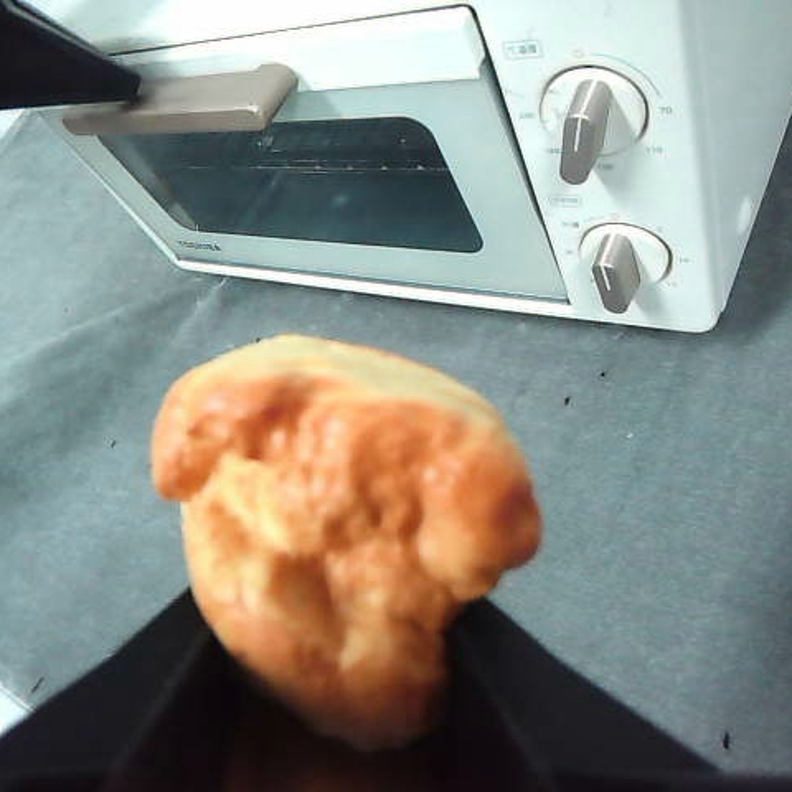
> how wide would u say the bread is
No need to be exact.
43 mm
